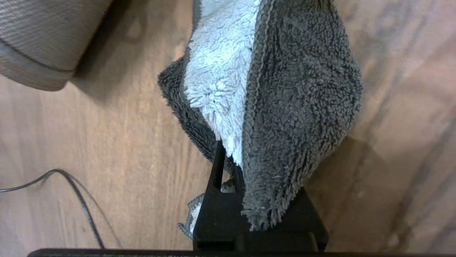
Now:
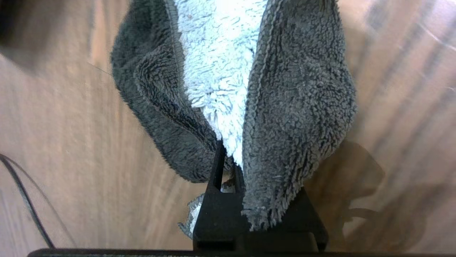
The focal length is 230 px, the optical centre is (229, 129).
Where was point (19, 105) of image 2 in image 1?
[87, 130]
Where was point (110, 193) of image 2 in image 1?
[169, 217]
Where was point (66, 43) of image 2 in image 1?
[141, 83]
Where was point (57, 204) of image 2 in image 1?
[114, 220]
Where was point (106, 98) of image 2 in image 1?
[176, 133]
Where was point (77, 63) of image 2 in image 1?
[149, 101]
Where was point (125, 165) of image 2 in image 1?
[189, 194]
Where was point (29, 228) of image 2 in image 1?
[83, 238]
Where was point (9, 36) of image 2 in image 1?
[86, 73]
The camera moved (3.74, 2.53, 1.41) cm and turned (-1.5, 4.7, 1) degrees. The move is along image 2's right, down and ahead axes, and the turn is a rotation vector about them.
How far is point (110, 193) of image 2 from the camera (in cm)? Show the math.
In image 1: (169, 217)
Lens distortion: small
Without the rotation = (169, 217) rotated by (1.5, -4.7, -1) degrees = (151, 213)
Parallax in x = 151 - 110 = 41 px
Pixels from centre = 151 - 229 = -78 px
Depth = (focal length × move right - pixels from centre × move ahead) / parallax = (230 × 3.74 - (-78) × 1.41) / 41 = (860.2 - (-109.98)) / 41 = 970.18 / 41 = 23.7 cm
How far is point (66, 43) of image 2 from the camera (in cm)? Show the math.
In image 1: (141, 83)
Lens distortion: small
Without the rotation = (141, 83) rotated by (1.5, -4.7, -1) degrees = (117, 77)
Parallax in x = 117 - 66 = 51 px
Pixels from centre = 117 - 229 = -112 px
Depth = (focal length × move right - pixels from centre × move ahead) / parallax = (230 × 3.74 - (-112) × 1.41) / 51 = (860.2 - (-157.92)) / 51 = 1018.12 / 51 = 20.0 cm
